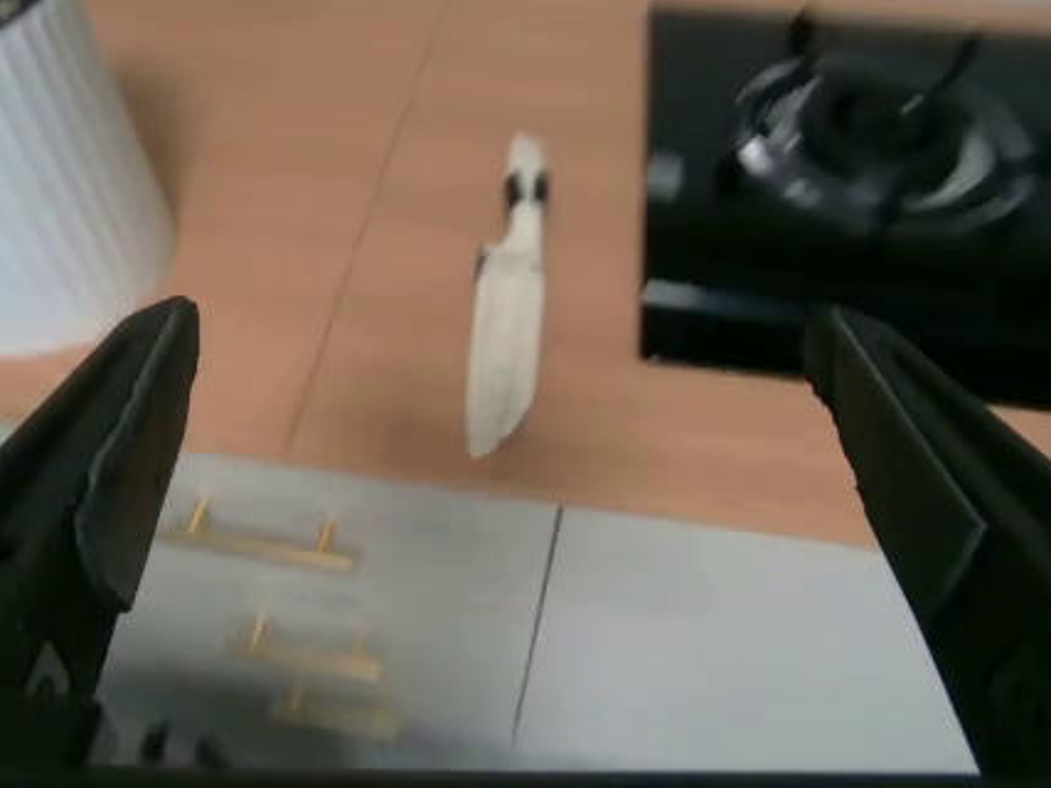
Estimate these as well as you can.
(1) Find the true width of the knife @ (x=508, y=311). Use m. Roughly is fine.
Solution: Roughly 0.04 meters.
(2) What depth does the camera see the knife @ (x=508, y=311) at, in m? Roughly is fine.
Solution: Roughly 0.52 meters.
